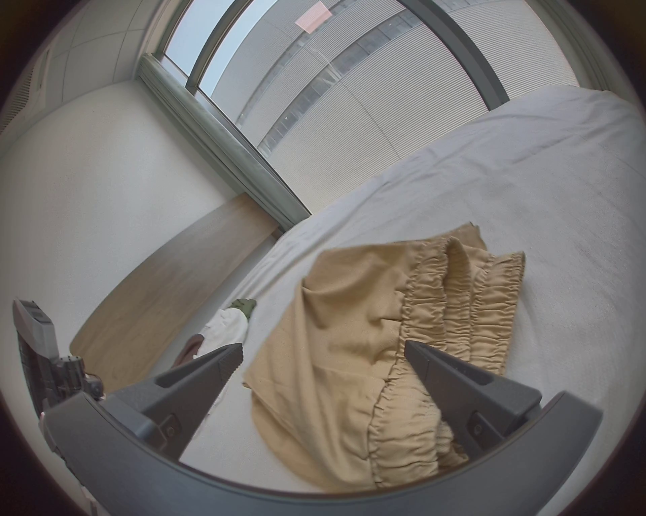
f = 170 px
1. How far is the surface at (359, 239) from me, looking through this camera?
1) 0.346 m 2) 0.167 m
1) 0.346 m
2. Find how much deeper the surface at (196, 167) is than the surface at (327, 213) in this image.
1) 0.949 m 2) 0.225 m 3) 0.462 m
2) 0.225 m
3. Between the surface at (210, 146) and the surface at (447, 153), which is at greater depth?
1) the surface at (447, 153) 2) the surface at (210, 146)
2) the surface at (210, 146)
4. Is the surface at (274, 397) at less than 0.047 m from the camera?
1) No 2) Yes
1) No
